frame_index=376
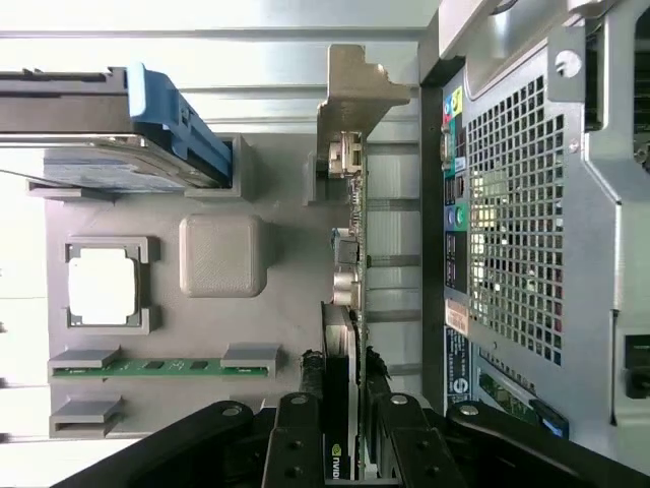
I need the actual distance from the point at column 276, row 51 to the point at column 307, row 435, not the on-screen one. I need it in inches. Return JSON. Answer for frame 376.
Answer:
{"estimate_in": 10.4}
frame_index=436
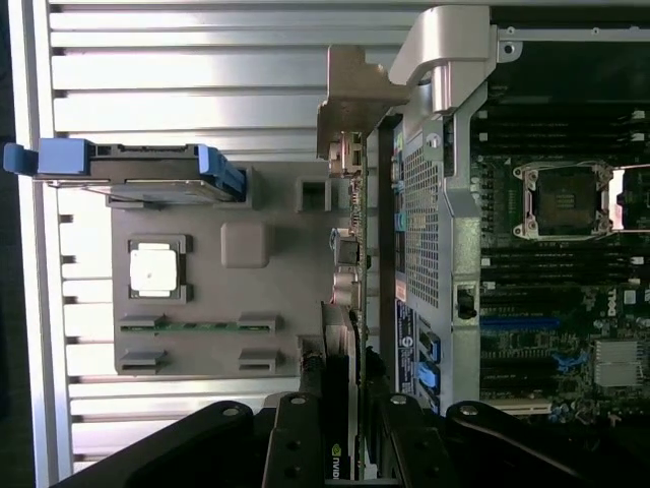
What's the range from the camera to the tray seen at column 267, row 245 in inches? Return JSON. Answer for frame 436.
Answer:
{"estimate_in": 10.0}
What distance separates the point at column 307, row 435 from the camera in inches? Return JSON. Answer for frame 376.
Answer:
{"estimate_in": 3.4}
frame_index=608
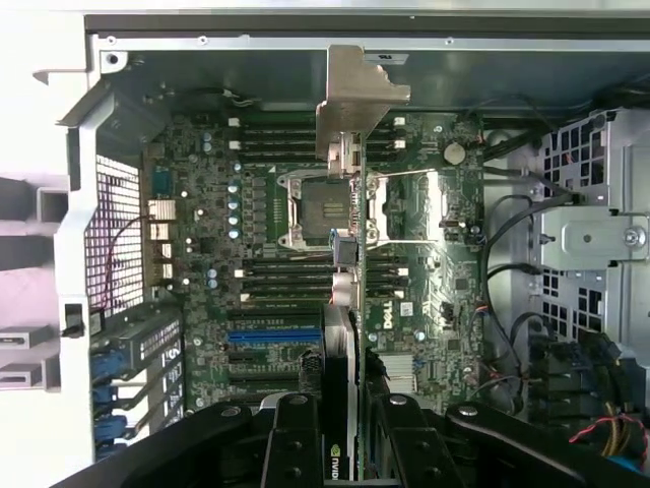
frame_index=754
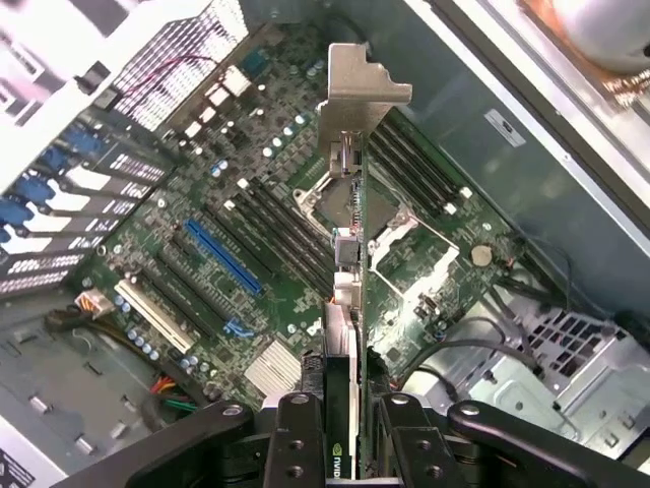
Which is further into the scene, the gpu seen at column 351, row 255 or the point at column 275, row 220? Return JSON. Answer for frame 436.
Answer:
{"estimate": "point at column 275, row 220"}
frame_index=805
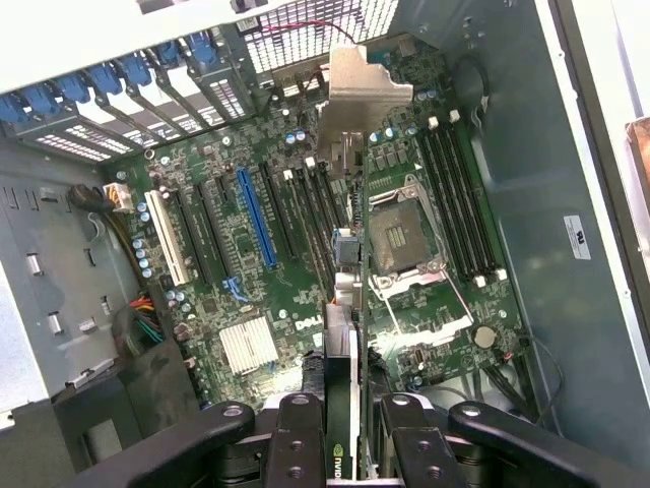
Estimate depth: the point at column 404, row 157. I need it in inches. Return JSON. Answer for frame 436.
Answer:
{"estimate_in": 13.3}
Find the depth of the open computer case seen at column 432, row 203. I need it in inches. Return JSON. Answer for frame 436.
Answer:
{"estimate_in": 10.5}
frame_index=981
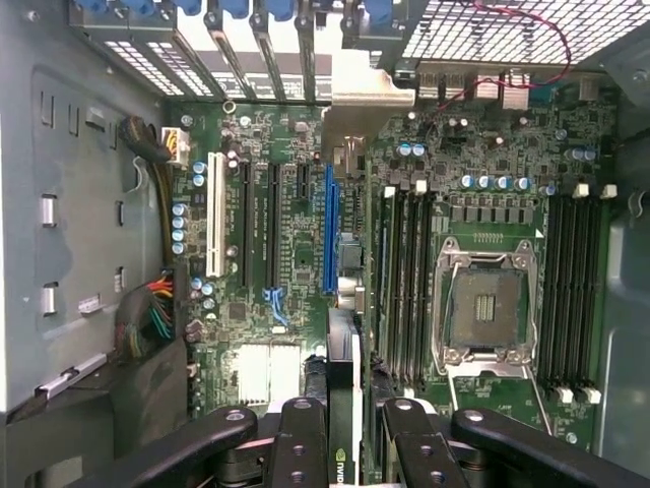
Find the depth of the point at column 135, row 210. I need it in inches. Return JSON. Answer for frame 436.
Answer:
{"estimate_in": 15.0}
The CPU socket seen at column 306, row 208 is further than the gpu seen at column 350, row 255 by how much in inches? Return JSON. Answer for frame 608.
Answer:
{"estimate_in": 8.8}
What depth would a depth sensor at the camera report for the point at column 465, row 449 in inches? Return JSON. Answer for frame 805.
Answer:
{"estimate_in": 3.7}
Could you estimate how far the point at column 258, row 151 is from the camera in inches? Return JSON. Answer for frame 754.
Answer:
{"estimate_in": 14.3}
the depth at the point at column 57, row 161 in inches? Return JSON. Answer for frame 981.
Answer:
{"estimate_in": 6.9}
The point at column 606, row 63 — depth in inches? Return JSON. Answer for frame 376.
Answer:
{"estimate_in": 5.2}
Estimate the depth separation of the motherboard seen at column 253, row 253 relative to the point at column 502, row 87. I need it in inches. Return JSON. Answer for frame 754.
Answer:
{"estimate_in": 5.5}
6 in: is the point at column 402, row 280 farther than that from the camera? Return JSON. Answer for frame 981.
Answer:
{"estimate": true}
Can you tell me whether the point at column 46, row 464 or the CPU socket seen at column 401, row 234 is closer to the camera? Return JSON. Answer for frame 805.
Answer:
{"estimate": "point at column 46, row 464"}
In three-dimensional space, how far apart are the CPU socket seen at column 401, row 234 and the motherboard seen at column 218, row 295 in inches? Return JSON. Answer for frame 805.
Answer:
{"estimate_in": 6.9}
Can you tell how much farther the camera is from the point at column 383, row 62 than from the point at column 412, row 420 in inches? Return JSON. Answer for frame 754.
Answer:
{"estimate_in": 9.0}
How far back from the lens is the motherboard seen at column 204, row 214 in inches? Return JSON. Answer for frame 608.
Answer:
{"estimate_in": 14.4}
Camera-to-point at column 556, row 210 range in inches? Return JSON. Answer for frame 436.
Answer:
{"estimate_in": 15.0}
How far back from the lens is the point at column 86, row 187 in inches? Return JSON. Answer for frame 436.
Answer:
{"estimate_in": 10.0}
